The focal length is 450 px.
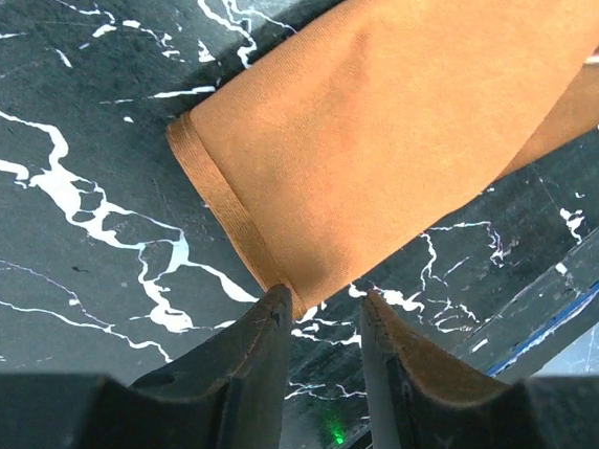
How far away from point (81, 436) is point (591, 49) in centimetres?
17.1

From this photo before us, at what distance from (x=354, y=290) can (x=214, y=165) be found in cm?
11.0

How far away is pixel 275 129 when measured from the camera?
0.14m

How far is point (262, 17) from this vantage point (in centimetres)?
13.2

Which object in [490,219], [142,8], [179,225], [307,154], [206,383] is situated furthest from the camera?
[490,219]

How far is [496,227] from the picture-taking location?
229 mm

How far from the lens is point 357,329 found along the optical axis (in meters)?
0.24

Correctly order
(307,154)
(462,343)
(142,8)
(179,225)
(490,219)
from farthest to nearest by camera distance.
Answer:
(462,343) → (490,219) → (179,225) → (307,154) → (142,8)

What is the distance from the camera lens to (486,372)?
0.34m

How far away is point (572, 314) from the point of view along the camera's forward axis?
1.055ft

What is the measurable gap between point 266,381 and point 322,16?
0.320 ft

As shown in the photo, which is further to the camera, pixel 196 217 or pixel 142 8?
pixel 196 217

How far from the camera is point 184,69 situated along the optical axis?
134 mm

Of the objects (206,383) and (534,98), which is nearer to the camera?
(206,383)

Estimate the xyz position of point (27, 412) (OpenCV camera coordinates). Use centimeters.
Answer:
(-1.9, 1.3, 3.3)

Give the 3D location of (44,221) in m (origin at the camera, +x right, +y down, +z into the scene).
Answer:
(-0.080, -0.001, 0.148)

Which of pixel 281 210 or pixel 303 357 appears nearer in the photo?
pixel 281 210

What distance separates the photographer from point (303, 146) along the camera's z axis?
0.14 m

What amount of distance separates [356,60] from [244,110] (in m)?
0.04

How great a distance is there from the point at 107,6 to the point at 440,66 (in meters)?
0.09

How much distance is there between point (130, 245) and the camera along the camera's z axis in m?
0.16

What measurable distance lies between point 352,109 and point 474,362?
25.4cm

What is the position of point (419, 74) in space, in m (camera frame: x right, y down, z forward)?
(0.037, -0.046, 0.138)
